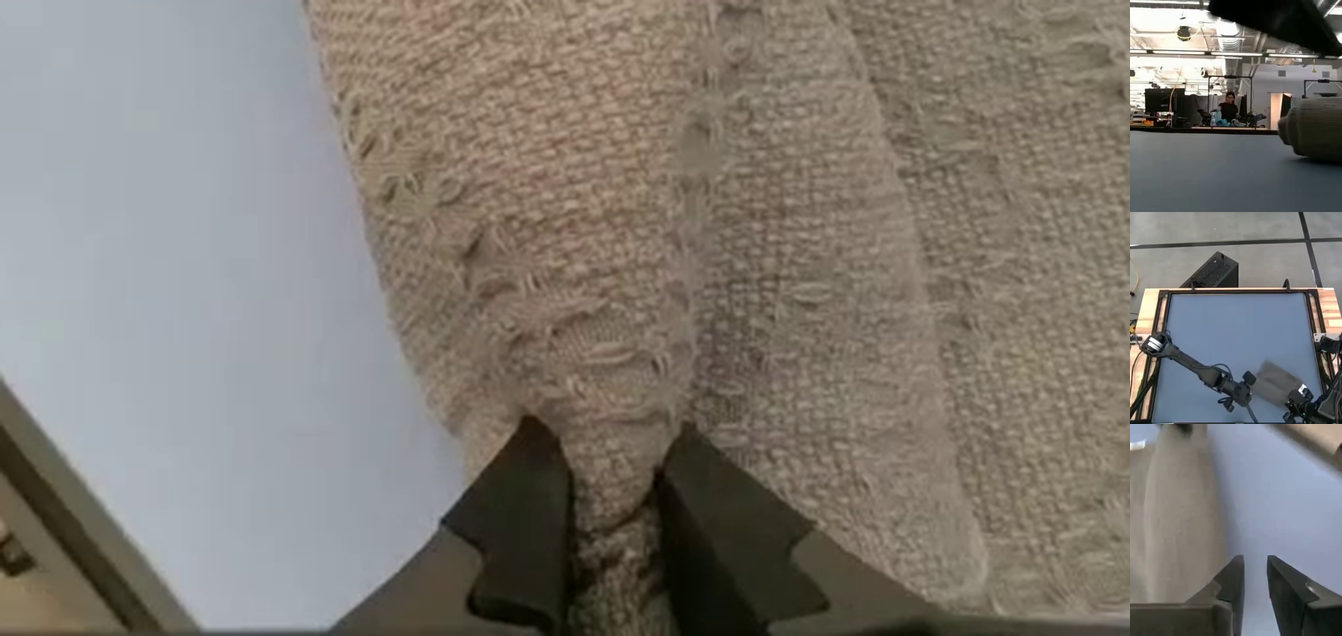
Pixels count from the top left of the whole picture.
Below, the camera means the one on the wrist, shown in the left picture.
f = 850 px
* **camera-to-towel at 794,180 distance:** 12.7 centimeters
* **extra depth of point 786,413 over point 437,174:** 2.1 centimeters
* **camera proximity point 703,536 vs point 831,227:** point 703,536
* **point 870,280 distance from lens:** 13.7 centimeters
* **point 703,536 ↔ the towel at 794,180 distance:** 6.8 centimeters
